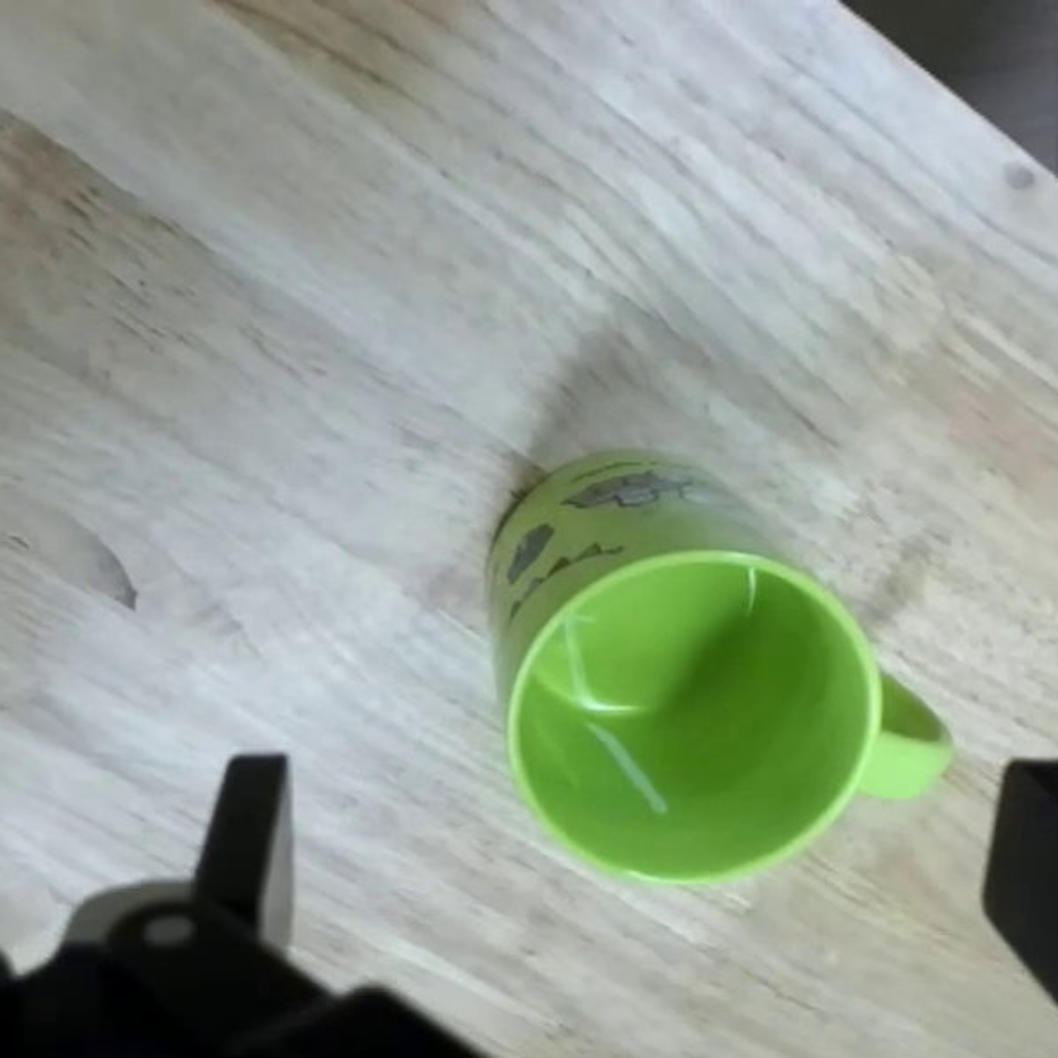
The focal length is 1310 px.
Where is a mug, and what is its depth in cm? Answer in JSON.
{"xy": [683, 722], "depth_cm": 38.2}
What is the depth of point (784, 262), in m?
0.35
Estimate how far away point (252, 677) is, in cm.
39.8
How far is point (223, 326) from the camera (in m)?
0.36
